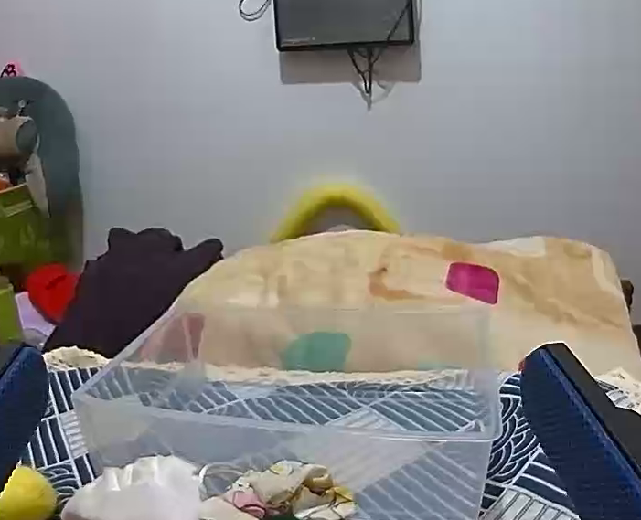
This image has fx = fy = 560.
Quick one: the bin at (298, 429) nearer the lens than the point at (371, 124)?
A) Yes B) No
A) Yes
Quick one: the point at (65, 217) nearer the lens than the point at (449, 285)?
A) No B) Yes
A) No
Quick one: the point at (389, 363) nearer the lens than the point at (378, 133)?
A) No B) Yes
B) Yes
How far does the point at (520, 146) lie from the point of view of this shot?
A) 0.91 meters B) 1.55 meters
B) 1.55 meters
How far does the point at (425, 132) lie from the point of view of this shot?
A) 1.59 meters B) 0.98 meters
A) 1.59 meters
